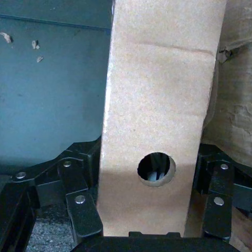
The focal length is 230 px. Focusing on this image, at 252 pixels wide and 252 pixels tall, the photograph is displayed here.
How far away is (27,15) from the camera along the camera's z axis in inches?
9.50

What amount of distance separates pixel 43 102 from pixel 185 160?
0.199 meters

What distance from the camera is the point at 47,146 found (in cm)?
27.8

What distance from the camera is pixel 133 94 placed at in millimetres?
115

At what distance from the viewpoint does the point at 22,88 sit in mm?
262

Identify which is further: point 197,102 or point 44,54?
point 44,54

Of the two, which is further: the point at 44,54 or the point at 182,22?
the point at 44,54

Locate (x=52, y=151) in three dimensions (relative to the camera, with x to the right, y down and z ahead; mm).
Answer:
(-90, 31, 280)

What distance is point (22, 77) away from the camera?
0.853 feet

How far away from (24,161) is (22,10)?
0.556 ft

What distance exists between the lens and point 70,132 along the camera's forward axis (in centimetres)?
27.7

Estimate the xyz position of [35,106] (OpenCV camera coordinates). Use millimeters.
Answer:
(-105, -23, 268)

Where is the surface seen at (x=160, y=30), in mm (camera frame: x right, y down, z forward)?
(17, -46, 110)

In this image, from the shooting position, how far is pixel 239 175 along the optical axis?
0.111 m

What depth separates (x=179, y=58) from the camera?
0.371 ft

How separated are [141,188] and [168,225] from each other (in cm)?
2.8

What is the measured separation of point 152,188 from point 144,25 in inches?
3.30

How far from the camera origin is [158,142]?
0.395 feet

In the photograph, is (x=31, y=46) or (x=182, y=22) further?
(x=31, y=46)

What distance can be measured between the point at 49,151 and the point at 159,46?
0.697 feet
